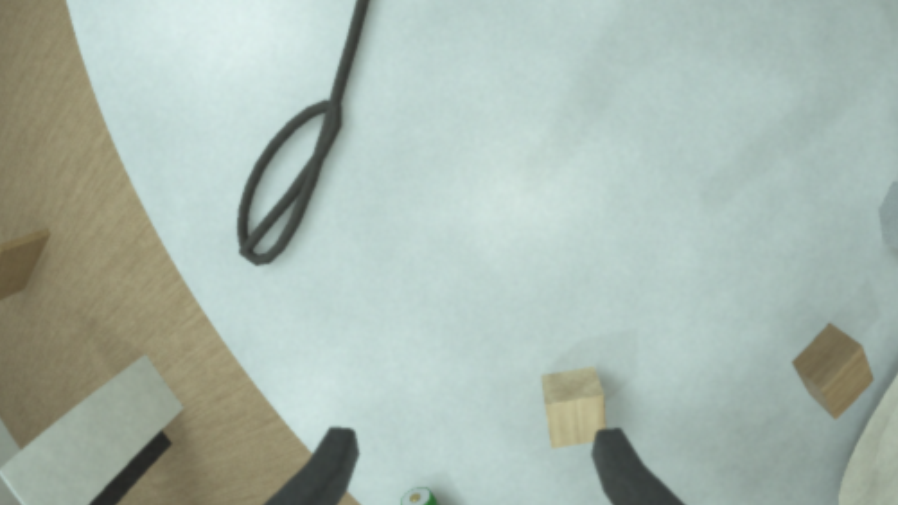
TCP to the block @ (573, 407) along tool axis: 5.4 centimetres
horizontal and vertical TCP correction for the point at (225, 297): Left 14.1 centimetres, up 1.3 centimetres
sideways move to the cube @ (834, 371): Right 19.3 centimetres
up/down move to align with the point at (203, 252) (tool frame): Up 3.9 centimetres
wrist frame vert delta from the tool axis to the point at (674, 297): Up 2.0 centimetres
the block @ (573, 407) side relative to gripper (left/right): Right
